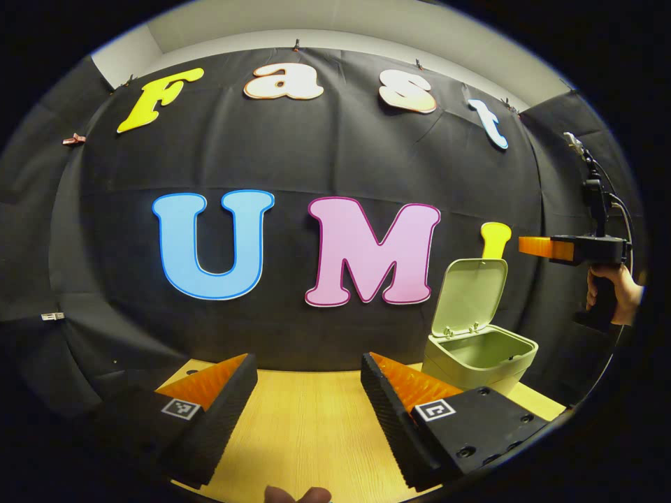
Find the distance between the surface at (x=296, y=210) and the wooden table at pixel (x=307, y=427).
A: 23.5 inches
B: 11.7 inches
A

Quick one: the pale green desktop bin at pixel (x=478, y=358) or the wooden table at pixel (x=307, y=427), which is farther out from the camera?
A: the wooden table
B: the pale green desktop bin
B

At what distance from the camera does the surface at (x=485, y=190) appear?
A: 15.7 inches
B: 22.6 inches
B

